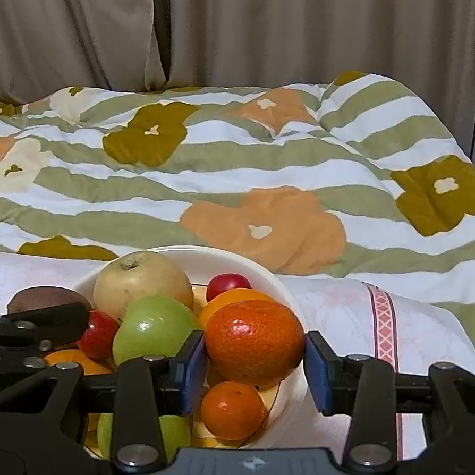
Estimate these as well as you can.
Query: After rotating the image a quarter turn to the right, would the glossy green apple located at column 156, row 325 sit below or above the large orange located at column 253, row 340?
Options: below | above
Result: above
Query: Which way, rightward or leftward in the camera's view, must the glossy green apple be slid to knock into the large orange located at column 253, row 340?
Options: rightward | leftward
Result: rightward
Query: In a depth map coloured red for near and blue for far, would the glossy green apple be bluer than the large orange located at column 253, row 340?
Options: yes | no
Result: yes
Query: Is the claim 'the large orange located at column 253, row 340 is nearer the camera than the glossy green apple' true?
Options: no | yes
Result: yes
